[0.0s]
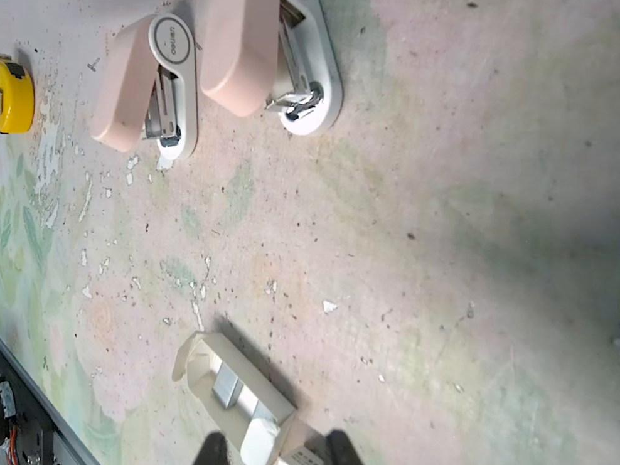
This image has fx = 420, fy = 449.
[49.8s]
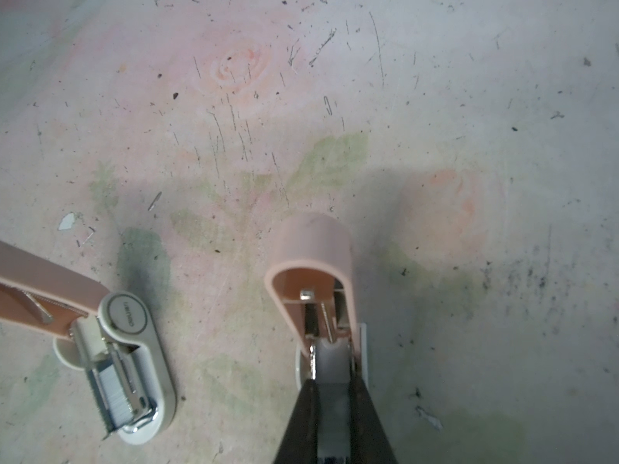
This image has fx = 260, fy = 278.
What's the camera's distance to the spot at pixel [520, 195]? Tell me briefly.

Close to 11.6 cm.

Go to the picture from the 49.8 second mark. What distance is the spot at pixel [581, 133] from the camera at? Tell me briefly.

Estimated at 11.7 cm.

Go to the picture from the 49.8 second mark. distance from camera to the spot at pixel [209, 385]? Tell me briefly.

13.1 cm.

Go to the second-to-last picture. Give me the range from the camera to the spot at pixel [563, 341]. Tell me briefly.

12.7 cm from the camera.

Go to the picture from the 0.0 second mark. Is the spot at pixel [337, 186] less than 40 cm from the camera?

Yes

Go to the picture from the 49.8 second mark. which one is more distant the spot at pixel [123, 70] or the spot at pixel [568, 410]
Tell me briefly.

Looks like the spot at pixel [123, 70].

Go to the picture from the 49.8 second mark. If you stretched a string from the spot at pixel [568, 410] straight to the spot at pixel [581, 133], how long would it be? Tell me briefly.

I'd say 11.6 cm.

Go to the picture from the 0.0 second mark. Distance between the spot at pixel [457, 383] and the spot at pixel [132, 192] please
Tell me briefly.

That's roughly 20.9 cm.

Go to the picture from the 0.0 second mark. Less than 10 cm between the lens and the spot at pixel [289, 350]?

No

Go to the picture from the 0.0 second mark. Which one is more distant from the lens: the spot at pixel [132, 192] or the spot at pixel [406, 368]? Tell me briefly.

The spot at pixel [132, 192], by depth.

